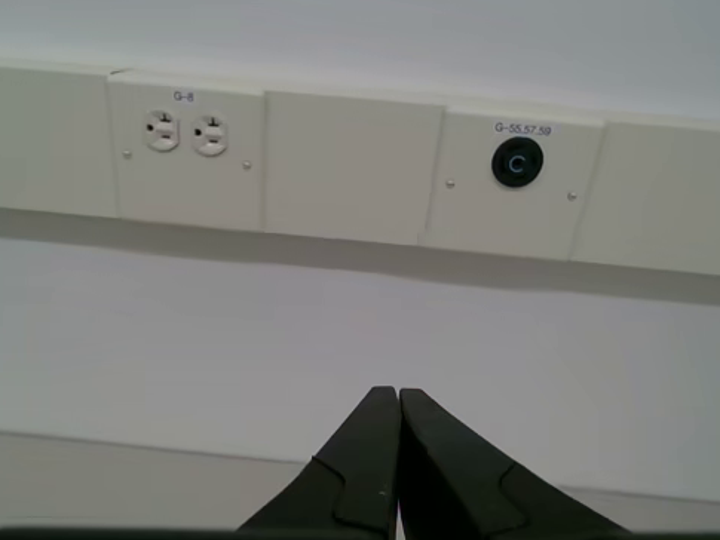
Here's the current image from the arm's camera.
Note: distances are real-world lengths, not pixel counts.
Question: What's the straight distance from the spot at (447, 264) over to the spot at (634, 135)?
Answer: 18.9 cm

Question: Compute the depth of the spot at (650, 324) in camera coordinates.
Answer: 57.3 cm

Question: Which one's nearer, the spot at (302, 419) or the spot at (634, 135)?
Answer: the spot at (634, 135)

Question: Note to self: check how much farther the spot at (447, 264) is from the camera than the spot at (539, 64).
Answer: 7.4 cm

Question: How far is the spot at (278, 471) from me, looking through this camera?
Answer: 63.1 cm

